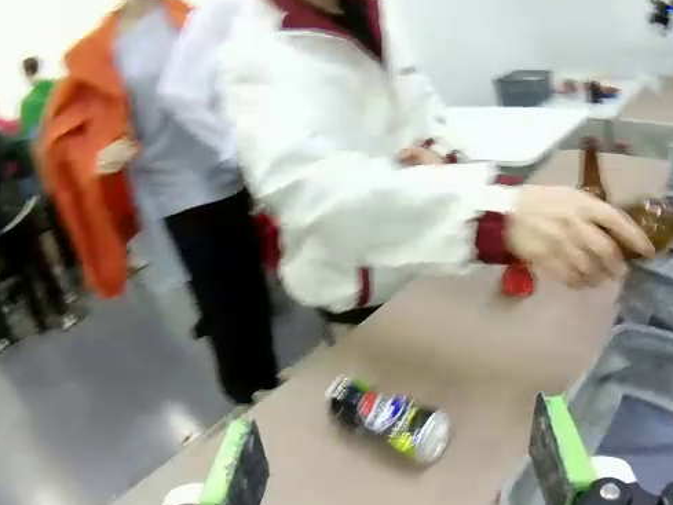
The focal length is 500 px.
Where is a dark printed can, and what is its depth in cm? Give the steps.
Pixel: (414, 428)
Edge pixels: (378, 436), (398, 395)
Size in pixels = √((398 - 378)² + (436 - 395)²) = 46 px
Physical size ≈ 4.5 cm
Depth = focal length · physical size / size in pixels = 500 · 4.5 / 46 = 48.9 cm
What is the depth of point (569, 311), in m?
0.604
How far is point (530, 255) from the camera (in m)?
0.446
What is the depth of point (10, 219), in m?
2.484
